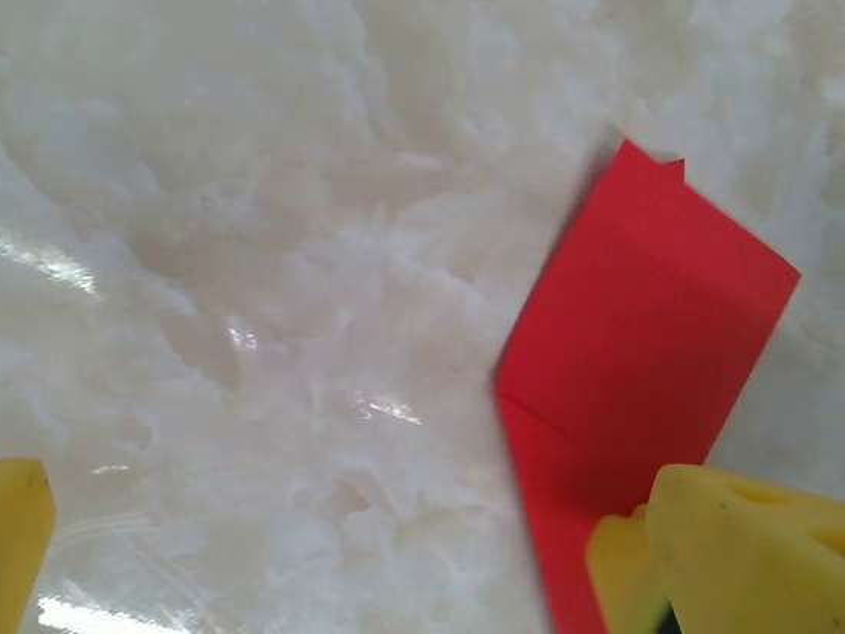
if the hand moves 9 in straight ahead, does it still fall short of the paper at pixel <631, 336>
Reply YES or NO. NO
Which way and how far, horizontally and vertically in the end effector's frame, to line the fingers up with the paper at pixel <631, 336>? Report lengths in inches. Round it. The in-plane displacement from the gripper axis to the paper at pixel <631, 336> amounts to 4 in right and 2 in down.
